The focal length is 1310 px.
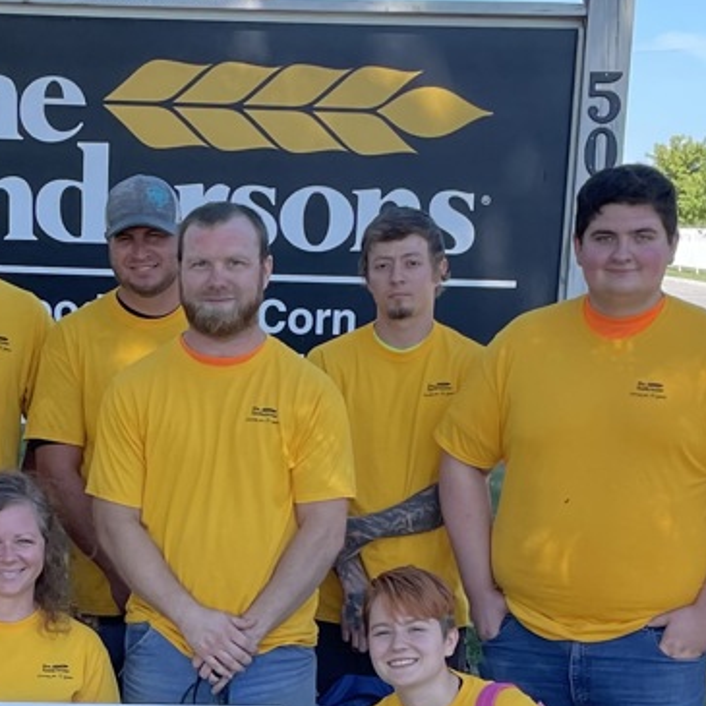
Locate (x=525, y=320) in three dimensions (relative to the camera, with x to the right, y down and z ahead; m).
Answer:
(0.47, -0.09, 3.70)

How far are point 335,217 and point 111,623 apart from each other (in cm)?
186

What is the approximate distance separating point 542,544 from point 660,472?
362 mm

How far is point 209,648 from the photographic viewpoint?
3.38 metres

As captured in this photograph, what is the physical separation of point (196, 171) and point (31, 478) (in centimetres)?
189

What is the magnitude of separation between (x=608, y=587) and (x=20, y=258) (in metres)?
2.73

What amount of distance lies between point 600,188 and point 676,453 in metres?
0.71

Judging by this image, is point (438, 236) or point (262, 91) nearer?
point (438, 236)

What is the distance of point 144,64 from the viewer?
5.08 m

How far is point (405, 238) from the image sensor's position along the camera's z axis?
3.90 metres

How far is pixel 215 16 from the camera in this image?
5.07 metres

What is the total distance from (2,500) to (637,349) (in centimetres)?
171

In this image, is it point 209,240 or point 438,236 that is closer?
point 209,240

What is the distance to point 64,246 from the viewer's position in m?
5.10

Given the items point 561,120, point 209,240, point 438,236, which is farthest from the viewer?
point 561,120

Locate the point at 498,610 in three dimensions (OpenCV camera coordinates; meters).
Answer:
(0.41, 0.72, 3.67)

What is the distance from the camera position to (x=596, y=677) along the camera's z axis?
3.52m

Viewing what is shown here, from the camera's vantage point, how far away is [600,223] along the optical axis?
3494mm

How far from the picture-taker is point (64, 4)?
5022 millimetres

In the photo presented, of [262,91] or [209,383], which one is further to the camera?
[262,91]

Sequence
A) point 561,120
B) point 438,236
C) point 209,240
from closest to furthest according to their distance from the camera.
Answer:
point 209,240 < point 438,236 < point 561,120

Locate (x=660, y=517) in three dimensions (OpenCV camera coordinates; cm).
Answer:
(80, 43, 346)

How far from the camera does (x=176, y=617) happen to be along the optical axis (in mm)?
3390
